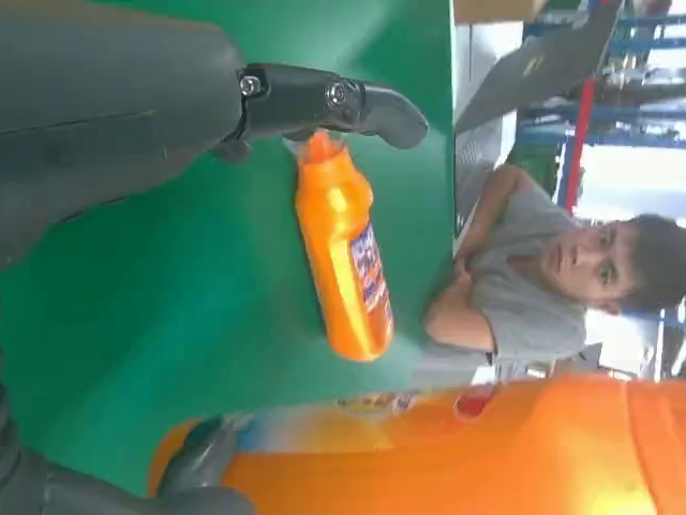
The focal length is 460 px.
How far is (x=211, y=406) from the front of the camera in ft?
1.294

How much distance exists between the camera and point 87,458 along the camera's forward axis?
0.292 m

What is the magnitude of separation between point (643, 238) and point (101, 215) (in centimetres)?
81.1

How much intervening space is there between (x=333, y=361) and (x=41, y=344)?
37.4cm

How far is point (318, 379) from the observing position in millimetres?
557

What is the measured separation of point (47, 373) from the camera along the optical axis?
0.261m

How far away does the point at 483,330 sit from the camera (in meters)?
0.870

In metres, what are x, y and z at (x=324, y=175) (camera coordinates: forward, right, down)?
(0.409, -0.017, -0.073)

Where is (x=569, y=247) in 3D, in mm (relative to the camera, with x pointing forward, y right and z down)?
(838, 405, -18)

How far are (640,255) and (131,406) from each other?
0.788 metres

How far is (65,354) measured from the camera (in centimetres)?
26.9

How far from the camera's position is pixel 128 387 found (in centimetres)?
31.3

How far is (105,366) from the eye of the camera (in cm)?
29.5

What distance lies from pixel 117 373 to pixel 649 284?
81.0 cm

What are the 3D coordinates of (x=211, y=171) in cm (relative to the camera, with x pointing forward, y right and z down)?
(35.3, -10.3, -6.7)

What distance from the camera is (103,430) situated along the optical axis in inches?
11.82
